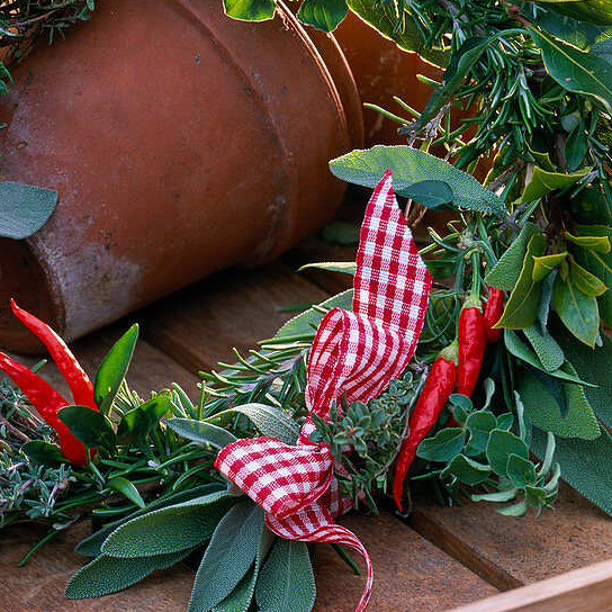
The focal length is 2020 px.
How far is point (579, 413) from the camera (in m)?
0.642
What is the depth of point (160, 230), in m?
0.730
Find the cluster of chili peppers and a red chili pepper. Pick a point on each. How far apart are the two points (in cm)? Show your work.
Cluster of chili peppers: pixel (450, 377), depth ≈ 64.7 cm
Red chili pepper: pixel (426, 412), depth ≈ 64.4 cm
Offset across the image ≈ 1.4 cm
Depth offset = 64.7 − 64.4 = 0.3 cm
Distance = √(offset across the image² + depth offset²) = √(1.4² + 0.3²) = 1.4 cm
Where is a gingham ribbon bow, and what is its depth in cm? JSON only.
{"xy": [341, 380], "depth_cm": 64.3}
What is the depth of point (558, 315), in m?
0.660
